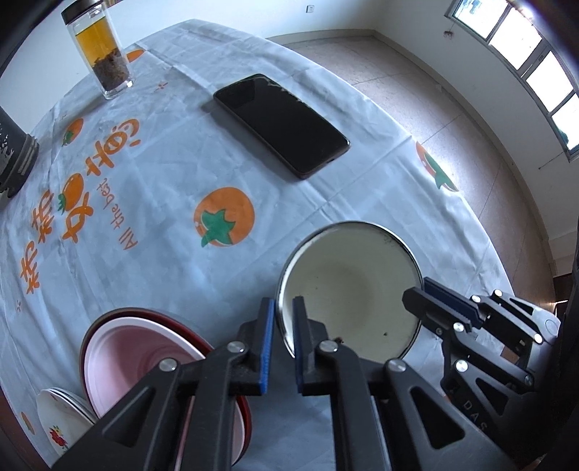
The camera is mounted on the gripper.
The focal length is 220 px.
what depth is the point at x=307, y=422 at around 14.9 centimeters
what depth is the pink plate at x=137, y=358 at around 12.7 centimeters
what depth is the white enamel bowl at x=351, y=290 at around 16.5 centimeters
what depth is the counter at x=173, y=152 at around 19.7 centimeters
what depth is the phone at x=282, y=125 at around 20.5 centimeters
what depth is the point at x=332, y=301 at around 16.5 centimeters
